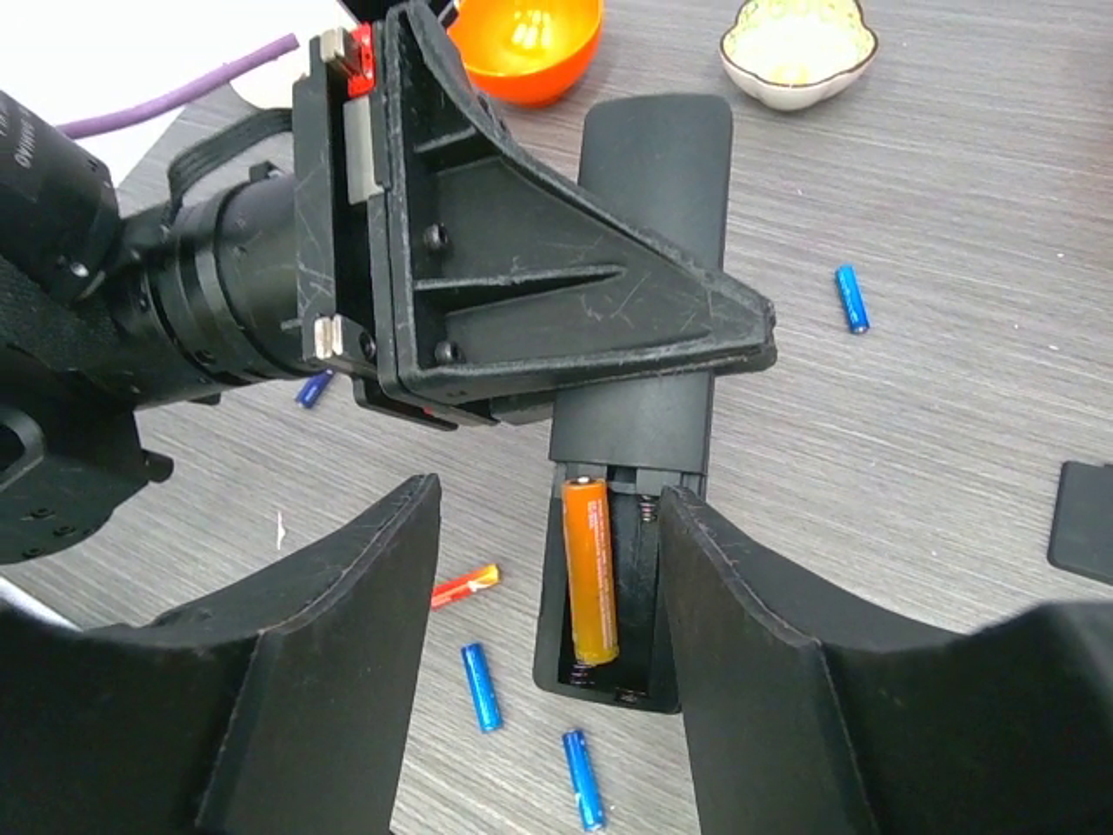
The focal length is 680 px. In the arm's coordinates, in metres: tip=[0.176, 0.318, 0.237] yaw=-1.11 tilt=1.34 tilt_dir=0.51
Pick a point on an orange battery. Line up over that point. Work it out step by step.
Orange battery: at (585, 494)
Spot straight below the gripper: (554, 511)
Offset right in the image ≈ 0.008 m
Offset up in the image ≈ 0.002 m
Image right, in the arm's axes = (cos(yaw), sin(yaw)) = (cos(-1.11), sin(-1.11)) = (0.445, -0.896)
Image up, in the arm's axes = (-sin(yaw), cos(yaw)) = (0.896, 0.445)
Move = offset right × image right + offset up × image up = 0.008 × (0.445, -0.896) + 0.002 × (0.896, 0.445) = (0.005, -0.006) m
Goal = tip + move = (0.176, 0.318) + (0.005, -0.006) = (0.181, 0.312) m
Distance to move = √(0.005² + (-0.006)²) = 0.008 m
Lined up to begin with (within 0.02 m)? 0.008 < 0.02, so yes
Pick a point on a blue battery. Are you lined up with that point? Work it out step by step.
Blue battery: at (489, 717)
Spot straight below the gripper: (554, 511)
Offset right in the image ≈ -0.076 m
Offset up in the image ≈ -0.034 m
Image right, in the arm's axes = (cos(yaw), sin(yaw)) = (cos(-1.11), sin(-1.11)) = (0.445, -0.896)
Image up, in the arm's axes = (-sin(yaw), cos(yaw)) = (0.896, 0.445)
Move = offset right × image right + offset up × image up = -0.076 × (0.445, -0.896) + (-0.034) × (0.896, 0.445) = (-0.064, 0.053) m
Goal = tip + move = (0.176, 0.318) + (-0.064, 0.053) = (0.112, 0.371) m
Distance to move = √((-0.064)² + 0.053²) = 0.083 m
Lined up (within 0.02 m)? 0.083 ≥ 0.02, so no
